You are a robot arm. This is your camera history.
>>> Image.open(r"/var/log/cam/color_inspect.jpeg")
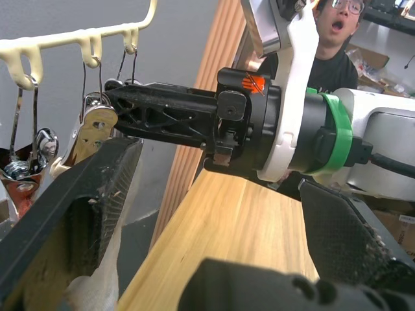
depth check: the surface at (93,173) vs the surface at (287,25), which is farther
The surface at (287,25).
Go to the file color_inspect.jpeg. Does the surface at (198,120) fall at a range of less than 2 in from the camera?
No.
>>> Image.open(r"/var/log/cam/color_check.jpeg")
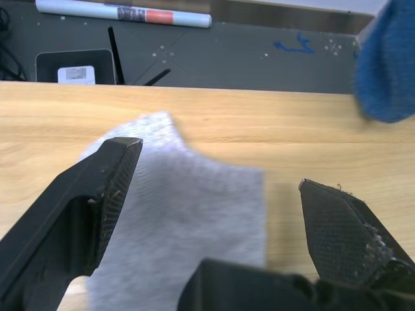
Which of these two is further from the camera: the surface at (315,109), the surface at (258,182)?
The surface at (315,109).
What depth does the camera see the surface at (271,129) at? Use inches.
About 5.5 in.
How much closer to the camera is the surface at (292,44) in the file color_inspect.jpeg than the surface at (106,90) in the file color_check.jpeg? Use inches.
1.3 in.
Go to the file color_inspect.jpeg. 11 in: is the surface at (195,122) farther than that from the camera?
No.
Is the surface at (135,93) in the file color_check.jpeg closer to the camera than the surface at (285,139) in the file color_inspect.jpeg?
No.
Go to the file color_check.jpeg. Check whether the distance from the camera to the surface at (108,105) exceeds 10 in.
No.
